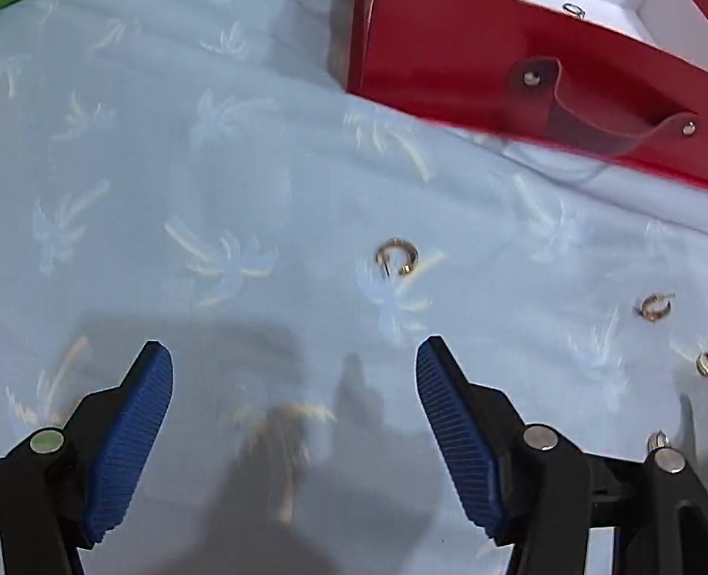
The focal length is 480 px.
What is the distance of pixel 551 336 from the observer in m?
0.207

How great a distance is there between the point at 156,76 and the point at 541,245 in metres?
0.240

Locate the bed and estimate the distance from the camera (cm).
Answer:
[59,182], 20.0 cm

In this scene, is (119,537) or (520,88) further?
(520,88)

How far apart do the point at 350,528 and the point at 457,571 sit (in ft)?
0.147

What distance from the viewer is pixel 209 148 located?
0.226 meters

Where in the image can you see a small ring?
[572,10]

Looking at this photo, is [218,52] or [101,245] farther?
[218,52]

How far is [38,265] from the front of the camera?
178mm

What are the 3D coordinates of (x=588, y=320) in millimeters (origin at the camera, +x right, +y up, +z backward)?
(116, -19, -214)

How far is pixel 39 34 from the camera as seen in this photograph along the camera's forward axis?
258 millimetres

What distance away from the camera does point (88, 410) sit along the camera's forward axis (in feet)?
0.270

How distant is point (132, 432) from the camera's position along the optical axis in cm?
8.5

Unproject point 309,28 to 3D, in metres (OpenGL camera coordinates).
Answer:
(-0.028, 0.180, -0.295)

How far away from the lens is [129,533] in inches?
5.40

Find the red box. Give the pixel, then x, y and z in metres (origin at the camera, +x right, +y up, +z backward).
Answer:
[560,68], at (0.111, 0.108, -0.210)

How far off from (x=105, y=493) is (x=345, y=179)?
0.188 m

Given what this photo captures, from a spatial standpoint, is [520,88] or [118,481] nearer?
[118,481]

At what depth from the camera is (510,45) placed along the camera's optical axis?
0.214 meters

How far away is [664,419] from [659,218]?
12.8 cm
